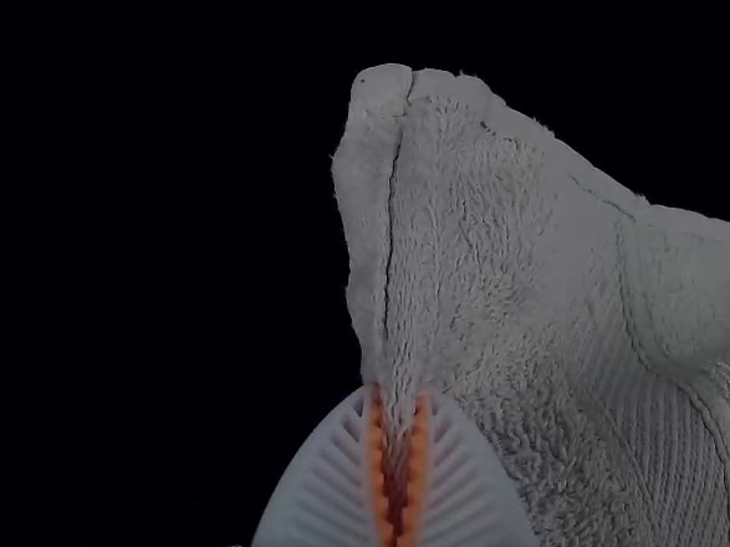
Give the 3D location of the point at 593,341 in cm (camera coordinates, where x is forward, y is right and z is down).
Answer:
(15.7, 5.5, 1.6)

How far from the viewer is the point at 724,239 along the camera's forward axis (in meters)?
0.167

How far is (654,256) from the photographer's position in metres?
0.165

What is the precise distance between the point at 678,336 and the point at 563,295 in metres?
0.033

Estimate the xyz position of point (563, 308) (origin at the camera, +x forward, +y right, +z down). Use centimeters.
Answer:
(15.9, 4.7, 0.8)

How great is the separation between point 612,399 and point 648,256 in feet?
0.129

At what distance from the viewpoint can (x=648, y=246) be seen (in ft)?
0.543

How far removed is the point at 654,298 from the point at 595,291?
17 mm

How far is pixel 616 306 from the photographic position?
0.160 meters

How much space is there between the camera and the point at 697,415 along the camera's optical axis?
0.495 feet

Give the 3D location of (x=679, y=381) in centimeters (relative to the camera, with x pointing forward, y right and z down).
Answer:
(15.4, 7.8, 2.7)

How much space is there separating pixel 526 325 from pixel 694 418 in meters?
0.051

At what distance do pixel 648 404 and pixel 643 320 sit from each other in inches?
0.84

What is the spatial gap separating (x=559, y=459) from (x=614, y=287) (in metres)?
0.046

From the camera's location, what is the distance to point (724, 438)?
0.148 m

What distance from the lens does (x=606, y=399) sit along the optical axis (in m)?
0.153

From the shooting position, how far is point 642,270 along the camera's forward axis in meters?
0.163

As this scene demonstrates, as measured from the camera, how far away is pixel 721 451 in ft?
0.481
